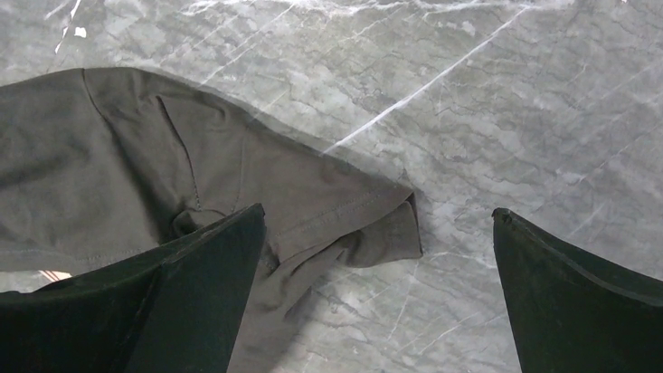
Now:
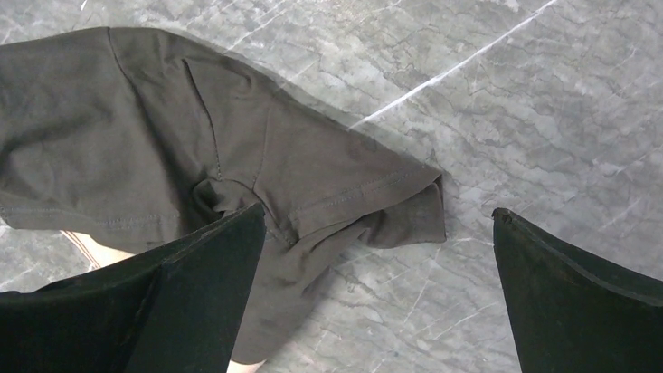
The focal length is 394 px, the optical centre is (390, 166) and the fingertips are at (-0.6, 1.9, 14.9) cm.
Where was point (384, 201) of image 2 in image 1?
[360, 221]
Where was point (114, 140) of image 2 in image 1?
[92, 178]
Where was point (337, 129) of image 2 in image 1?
[311, 155]
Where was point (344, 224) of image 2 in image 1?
[322, 246]
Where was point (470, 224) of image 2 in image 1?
[445, 239]
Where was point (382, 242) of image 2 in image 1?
[360, 261]
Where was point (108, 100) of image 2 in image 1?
[85, 139]
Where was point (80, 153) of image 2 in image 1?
[58, 193]
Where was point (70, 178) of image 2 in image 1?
[48, 218]
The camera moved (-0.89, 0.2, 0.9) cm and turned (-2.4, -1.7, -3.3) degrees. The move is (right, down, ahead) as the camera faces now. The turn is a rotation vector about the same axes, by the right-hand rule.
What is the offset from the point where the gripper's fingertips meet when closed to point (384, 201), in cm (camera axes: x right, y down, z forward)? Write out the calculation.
Match in image 1: (360, 221)
Lens distortion: small
Without the rotation = (360, 221) rotated by (2.4, 1.7, 3.3) degrees = (369, 203)
Parallax in x = 369 - 384 = -15 px
Pixels from centre = 369 - 390 = -21 px
Depth = (focal length × move right - pixels from centre × move ahead) / parallax = (394 × (-0.89) - (-21) × 0.9) / (-15) = (-350.66 - (-18.9)) / (-15) = -331.76 / (-15) = 22.1 cm
Right of the camera = (x - centre x) × depth / focal length = (384 - 390) × 22.1 / 394 = -0.3 cm
Down from the camera = (y - centre y) × depth / focal length = (201 - 166) × 22.1 / 394 = 2.0 cm
From the fingertips = (right, down, depth) - fingertips = (-0.3, 2.0, 22.1) - (-0.6, 1.9, 14.9) = (0.3, 0.1, 7.2) cm
Between the fingers? no
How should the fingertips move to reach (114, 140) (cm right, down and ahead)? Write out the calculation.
Match in image 1: (92, 178)
Lens distortion: small
Without the rotation = (92, 178) rotated by (2.4, 1.7, 3.3) degrees = (110, 145)
Parallax in y = 145 - 140 = 5 px, too small to triangulate
Estimated depth ≈ 23.1 cm
Right of the camera ≈ -16.4 cm
Down from the camera ≈ -1.5 cm
From the fingertips = (right, down, depth) - fingertips = (-16.4, -1.5, 23.1) - (-0.6, 1.9, 14.9) = (-15.8, -3.4, 8.2) cm
Between the fingers? no
